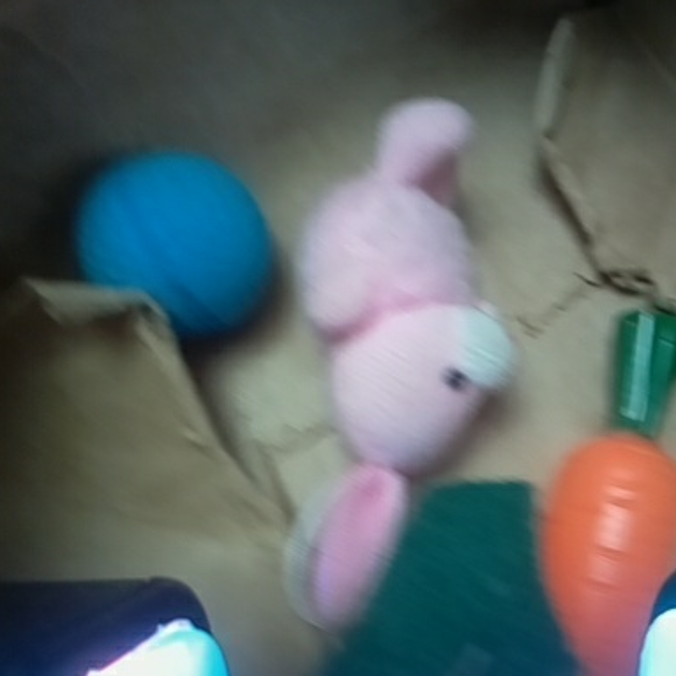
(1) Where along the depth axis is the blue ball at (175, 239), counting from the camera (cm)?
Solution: Approximately 11.3 centimeters.
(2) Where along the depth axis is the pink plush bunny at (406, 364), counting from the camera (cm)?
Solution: Approximately 11.2 centimeters.
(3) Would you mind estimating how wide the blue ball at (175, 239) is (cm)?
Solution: Approximately 4.1 centimeters.
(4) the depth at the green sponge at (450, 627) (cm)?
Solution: Approximately 9.3 centimeters.
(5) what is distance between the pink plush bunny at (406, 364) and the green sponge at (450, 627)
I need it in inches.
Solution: Approximately 1.9 inches.
